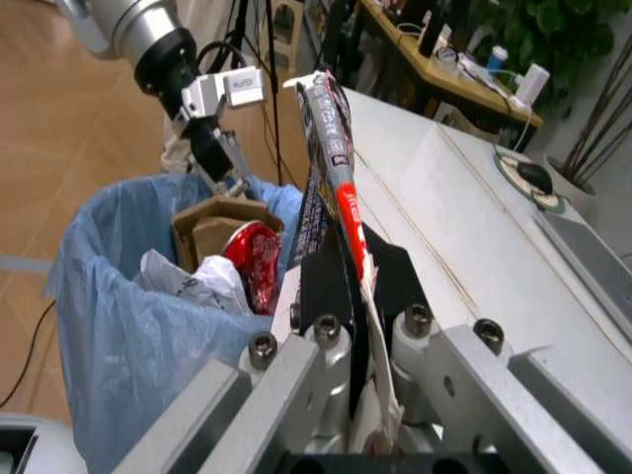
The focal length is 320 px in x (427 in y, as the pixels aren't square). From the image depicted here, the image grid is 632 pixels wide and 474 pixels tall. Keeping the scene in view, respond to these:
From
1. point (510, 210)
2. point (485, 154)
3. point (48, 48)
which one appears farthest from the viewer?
point (48, 48)

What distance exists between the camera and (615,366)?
0.521 meters

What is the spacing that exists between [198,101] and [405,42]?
5.130ft

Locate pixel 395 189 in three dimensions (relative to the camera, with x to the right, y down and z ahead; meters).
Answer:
(0.160, -0.074, 0.625)

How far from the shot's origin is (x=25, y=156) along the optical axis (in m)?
1.357

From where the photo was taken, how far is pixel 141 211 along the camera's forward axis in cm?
28.1

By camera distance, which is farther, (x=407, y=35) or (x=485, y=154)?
(x=407, y=35)

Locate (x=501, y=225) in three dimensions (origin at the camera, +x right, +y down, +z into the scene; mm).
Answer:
(407, -23, 689)

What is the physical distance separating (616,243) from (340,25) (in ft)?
7.428

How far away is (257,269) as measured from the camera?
0.250 meters

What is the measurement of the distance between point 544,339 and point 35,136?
195.1 cm

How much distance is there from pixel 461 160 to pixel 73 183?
152.3cm

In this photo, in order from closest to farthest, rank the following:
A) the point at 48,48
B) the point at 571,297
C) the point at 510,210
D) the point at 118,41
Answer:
1. the point at 118,41
2. the point at 571,297
3. the point at 510,210
4. the point at 48,48

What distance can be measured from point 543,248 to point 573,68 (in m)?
2.480

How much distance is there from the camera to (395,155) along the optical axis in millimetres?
717

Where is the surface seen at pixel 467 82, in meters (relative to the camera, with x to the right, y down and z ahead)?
(0.776, -0.593, 1.599)

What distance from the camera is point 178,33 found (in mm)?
344

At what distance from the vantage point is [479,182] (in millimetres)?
790

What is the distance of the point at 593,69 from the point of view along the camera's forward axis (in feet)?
8.098

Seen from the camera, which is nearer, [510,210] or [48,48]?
[510,210]

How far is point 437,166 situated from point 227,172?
57.4 cm

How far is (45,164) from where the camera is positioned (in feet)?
4.496
